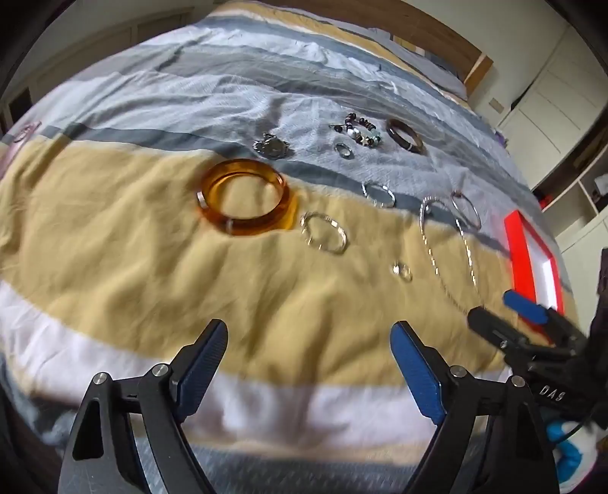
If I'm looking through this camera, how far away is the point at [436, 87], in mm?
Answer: The point at [436, 87] sits about 927 millimeters away.
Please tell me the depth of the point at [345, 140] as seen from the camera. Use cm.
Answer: It's roughly 26.0 centimeters from the lens.
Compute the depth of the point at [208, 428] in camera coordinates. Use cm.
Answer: About 10.2 centimeters.
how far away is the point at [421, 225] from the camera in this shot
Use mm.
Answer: Around 228 millimeters.
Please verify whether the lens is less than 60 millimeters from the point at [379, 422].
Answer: No
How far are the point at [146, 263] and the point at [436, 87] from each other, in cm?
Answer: About 152.4 centimeters, straight-line.
